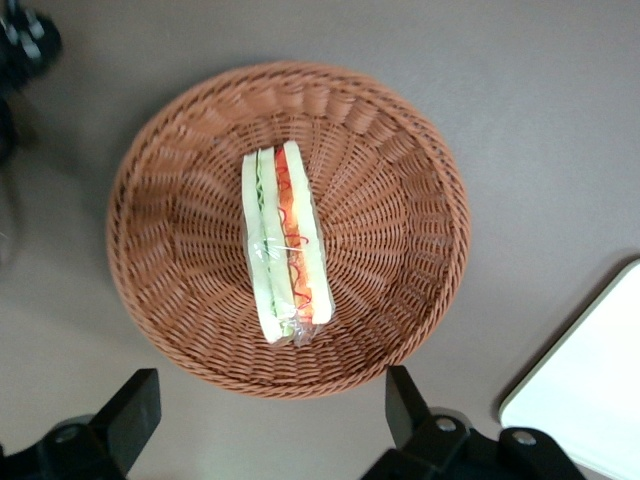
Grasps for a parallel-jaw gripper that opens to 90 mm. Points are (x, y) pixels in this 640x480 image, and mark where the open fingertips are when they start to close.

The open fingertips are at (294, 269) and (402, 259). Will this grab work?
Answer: No

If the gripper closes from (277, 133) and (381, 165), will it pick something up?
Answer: No

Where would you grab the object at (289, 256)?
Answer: [[228, 283], [347, 264]]

